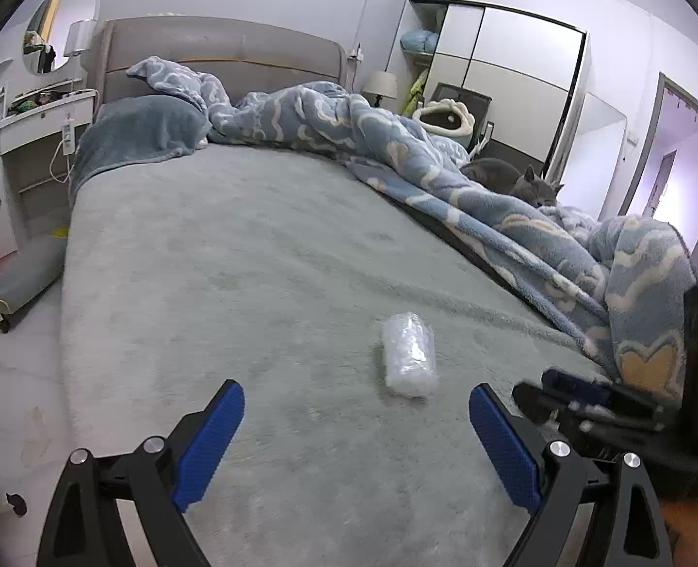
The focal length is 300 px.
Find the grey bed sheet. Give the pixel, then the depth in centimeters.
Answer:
(260, 272), 28.1 centimeters

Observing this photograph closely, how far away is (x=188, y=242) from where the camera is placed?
30.3cm

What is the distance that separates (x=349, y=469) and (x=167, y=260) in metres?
0.261

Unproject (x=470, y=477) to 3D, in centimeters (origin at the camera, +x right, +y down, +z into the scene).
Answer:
(7.6, 12.1, 14.6)

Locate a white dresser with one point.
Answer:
(27, 141)

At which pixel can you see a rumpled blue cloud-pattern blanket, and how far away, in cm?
(527, 233), 37.8 cm

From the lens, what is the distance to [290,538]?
10.5 centimetres

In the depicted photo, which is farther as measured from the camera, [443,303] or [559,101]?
[559,101]

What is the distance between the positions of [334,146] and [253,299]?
652 millimetres

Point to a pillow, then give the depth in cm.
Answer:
(139, 130), 57.0 cm

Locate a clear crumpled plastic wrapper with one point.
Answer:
[409, 354]

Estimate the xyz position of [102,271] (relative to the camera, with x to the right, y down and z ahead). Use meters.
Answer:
(-0.264, -0.018, 0.237)

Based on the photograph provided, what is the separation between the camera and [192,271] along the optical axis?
261 mm

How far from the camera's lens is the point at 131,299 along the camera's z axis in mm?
216

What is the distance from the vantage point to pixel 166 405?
0.152 m

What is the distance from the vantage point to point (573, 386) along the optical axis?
0.168 metres

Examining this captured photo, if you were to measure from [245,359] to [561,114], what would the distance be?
2170mm

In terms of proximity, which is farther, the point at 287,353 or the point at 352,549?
the point at 287,353

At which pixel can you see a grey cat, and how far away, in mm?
[516,179], 628 mm

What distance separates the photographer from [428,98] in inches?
77.11

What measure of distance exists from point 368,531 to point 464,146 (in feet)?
6.515

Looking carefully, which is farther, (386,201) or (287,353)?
(386,201)

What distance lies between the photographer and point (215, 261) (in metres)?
0.281
